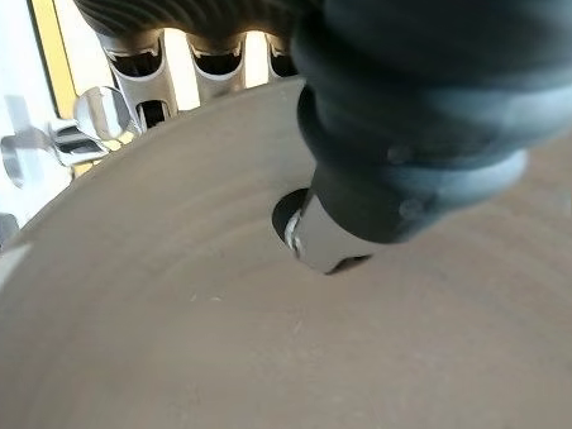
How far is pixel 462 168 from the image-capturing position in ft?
0.21

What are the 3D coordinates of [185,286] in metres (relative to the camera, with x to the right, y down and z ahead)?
(-0.037, 0.027, 0.142)

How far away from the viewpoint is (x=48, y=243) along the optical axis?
0.373 ft

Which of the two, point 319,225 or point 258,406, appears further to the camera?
point 258,406

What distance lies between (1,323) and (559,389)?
7.04 inches

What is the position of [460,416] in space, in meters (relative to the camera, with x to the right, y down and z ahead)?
(0.059, 0.069, 0.139)

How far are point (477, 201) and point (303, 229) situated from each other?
4.0 cm

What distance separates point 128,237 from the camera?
0.422 ft

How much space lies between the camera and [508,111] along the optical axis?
57 millimetres

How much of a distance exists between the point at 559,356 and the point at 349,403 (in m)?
0.07

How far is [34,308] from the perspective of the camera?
0.11 m

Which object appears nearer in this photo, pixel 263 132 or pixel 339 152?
pixel 339 152

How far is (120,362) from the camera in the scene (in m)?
0.13

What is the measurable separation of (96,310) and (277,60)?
0.10m

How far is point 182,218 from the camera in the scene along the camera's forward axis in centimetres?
13.5

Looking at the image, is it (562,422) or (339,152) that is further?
(562,422)

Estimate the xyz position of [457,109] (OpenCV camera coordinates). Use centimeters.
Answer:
(2.3, -1.4, 5.7)

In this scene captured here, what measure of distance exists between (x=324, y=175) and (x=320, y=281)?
8.0 centimetres

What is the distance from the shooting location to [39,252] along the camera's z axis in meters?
0.11

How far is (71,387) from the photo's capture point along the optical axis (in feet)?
0.40

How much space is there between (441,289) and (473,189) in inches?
3.72
